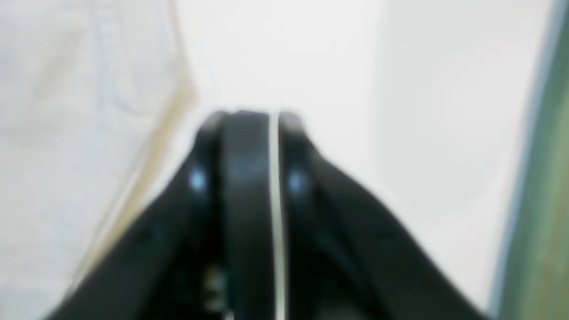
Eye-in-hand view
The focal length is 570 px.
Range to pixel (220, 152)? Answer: 0.095 metres
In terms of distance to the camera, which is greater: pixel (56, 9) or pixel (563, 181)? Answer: pixel (563, 181)
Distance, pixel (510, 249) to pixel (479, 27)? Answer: 0.102 metres
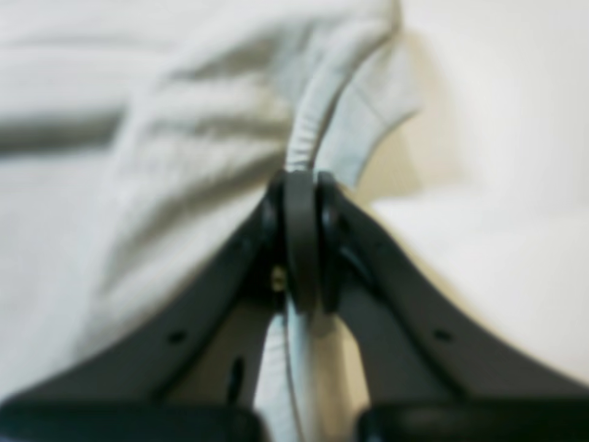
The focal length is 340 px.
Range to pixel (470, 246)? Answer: 0.111 metres
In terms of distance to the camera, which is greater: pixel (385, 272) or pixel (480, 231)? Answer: pixel (480, 231)
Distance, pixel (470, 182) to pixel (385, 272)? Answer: 0.062 metres
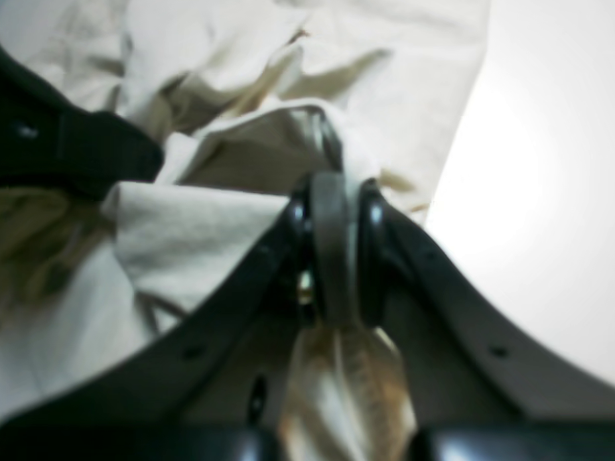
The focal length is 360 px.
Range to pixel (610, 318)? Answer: 0.142 metres
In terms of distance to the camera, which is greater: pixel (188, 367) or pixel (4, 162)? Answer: pixel (4, 162)
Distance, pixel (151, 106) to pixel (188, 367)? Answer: 0.163 metres
